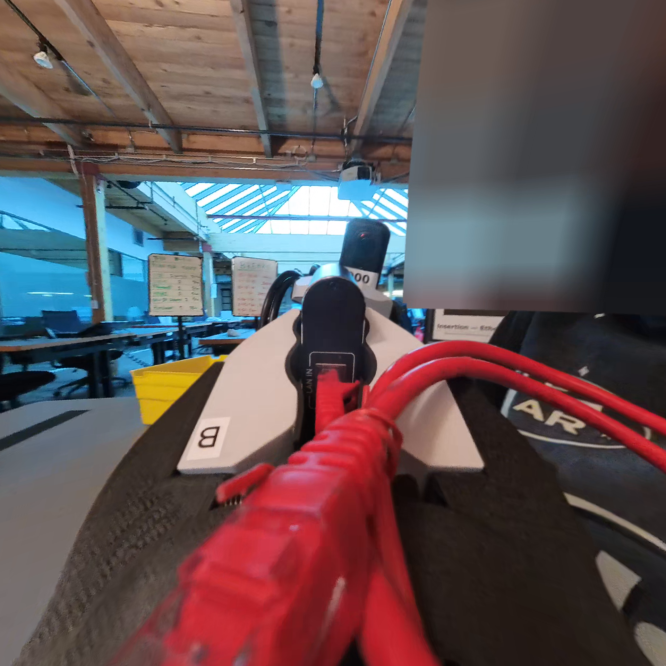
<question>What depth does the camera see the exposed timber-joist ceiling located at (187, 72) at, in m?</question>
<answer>2.93 m</answer>
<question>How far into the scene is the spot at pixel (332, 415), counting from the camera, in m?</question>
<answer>0.08 m</answer>
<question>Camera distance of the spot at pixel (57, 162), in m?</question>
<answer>3.79 m</answer>
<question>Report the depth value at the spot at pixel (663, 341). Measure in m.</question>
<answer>0.19 m</answer>
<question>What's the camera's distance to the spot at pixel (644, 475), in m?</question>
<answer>0.16 m</answer>
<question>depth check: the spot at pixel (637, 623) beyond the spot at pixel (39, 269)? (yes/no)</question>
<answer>no</answer>
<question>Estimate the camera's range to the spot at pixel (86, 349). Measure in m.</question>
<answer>2.30 m</answer>
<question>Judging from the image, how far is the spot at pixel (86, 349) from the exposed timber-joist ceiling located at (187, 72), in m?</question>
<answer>2.98 m</answer>
